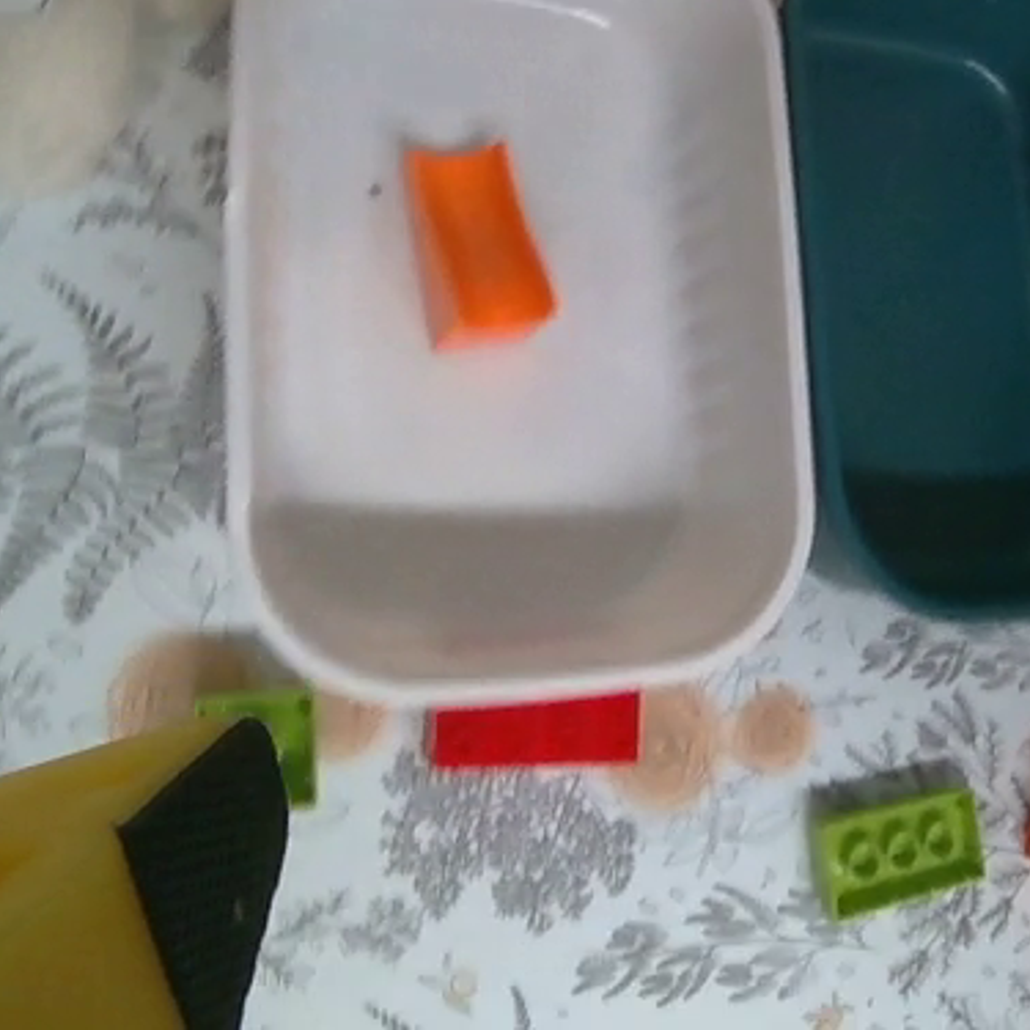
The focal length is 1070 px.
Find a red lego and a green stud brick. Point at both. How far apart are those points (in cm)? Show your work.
Red lego: at (591, 729), depth ~ 32.6 cm
Green stud brick: at (910, 850), depth ~ 37.2 cm
Gap across the image ~ 12.3 cm
Depth gap = 37.2 - 32.6 = 4.6 cm
Total distance = sqrt(gap across the image**2 + depth gap**2) = sqrt(12.3**2 + 4.6**2) = 13.1 cm
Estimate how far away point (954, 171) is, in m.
0.45
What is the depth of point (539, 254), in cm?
33.4
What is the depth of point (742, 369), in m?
0.35
